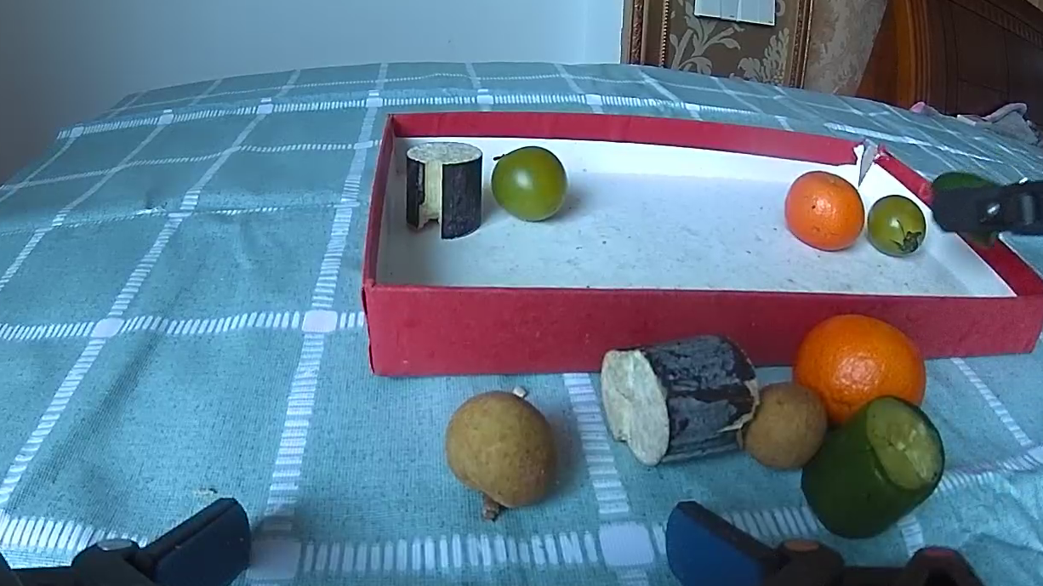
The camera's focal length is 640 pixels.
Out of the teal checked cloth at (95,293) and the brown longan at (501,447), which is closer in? The brown longan is closest.
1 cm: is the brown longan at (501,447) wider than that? Yes.
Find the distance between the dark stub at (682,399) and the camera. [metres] 0.153 m or so.
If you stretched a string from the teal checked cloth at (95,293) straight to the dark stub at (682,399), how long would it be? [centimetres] It's about 23.7 cm.
